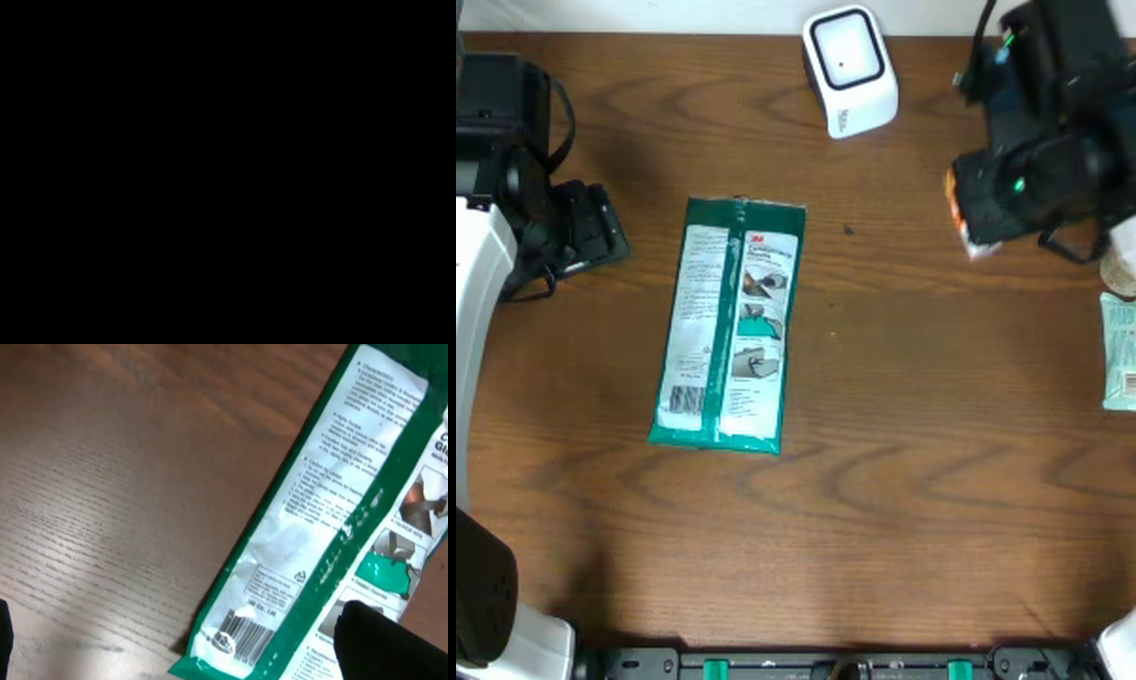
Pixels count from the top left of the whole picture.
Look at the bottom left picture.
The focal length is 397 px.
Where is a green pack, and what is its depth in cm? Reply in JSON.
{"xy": [351, 494], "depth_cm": 26.1}
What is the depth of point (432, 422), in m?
0.254
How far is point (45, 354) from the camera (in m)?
0.249
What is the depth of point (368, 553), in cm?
26.7
